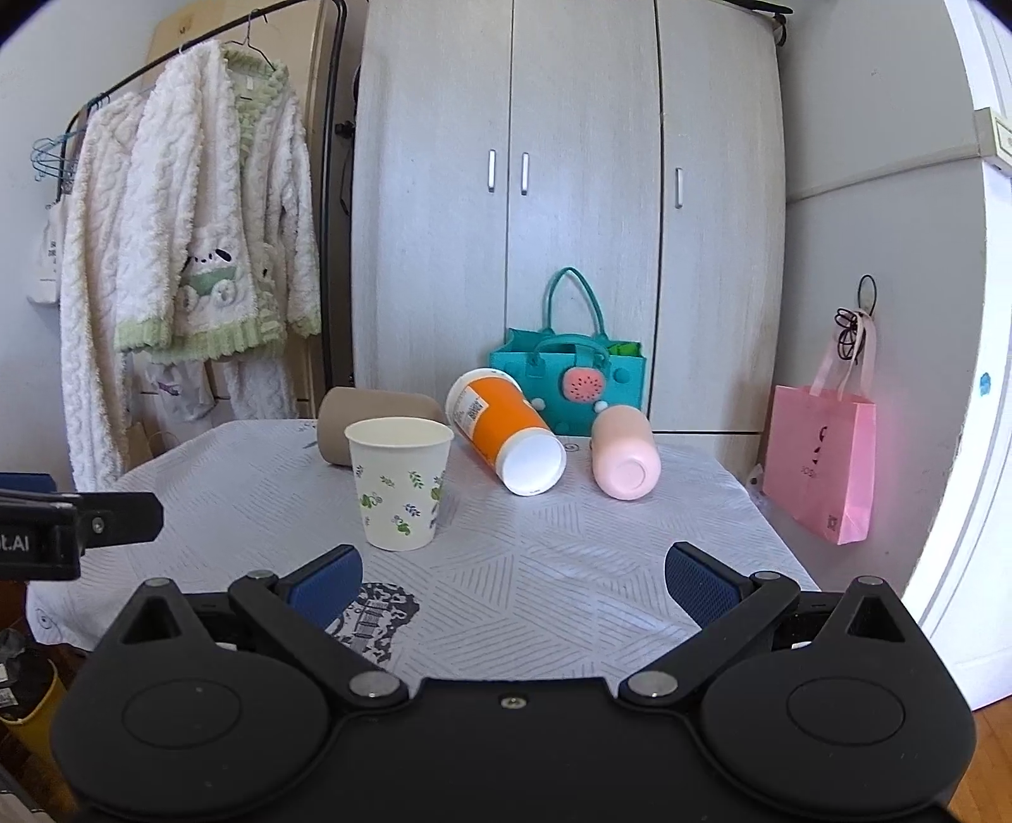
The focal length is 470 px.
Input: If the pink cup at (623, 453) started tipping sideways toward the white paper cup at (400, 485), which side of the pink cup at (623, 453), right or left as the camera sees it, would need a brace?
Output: left
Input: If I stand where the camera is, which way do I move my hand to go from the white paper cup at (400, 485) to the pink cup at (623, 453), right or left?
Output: right
